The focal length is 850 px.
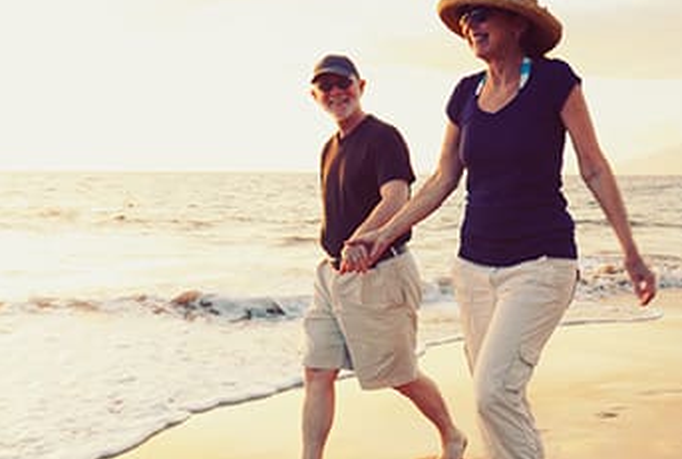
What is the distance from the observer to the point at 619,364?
23.8 feet

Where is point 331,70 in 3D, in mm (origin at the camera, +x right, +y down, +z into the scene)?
(-49, -782, 4155)

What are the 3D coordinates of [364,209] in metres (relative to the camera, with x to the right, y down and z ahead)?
(0.12, -0.10, 4.21)

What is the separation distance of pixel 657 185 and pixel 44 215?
57.9 m

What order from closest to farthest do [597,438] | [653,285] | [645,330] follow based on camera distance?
[653,285] → [597,438] → [645,330]

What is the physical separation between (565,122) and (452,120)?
1.91ft

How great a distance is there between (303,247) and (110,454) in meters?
16.2

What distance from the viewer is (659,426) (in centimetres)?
528

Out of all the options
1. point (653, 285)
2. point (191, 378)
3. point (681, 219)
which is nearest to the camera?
point (653, 285)

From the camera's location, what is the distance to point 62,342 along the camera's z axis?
9007mm

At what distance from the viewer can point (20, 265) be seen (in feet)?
55.8

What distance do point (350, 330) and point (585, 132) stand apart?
169 cm

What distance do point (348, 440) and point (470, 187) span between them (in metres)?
2.27

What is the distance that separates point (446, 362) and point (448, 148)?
4188 mm

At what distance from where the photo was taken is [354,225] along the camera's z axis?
4253mm

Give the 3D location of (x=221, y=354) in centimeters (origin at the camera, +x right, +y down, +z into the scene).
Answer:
(-114, 120, 822)

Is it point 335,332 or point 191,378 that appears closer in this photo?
point 335,332

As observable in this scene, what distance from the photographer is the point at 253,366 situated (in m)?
7.66

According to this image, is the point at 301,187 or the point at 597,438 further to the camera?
the point at 301,187

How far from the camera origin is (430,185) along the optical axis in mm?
3696

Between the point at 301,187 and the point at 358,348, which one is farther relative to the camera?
the point at 301,187

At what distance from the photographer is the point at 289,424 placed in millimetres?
5772

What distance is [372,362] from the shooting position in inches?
169
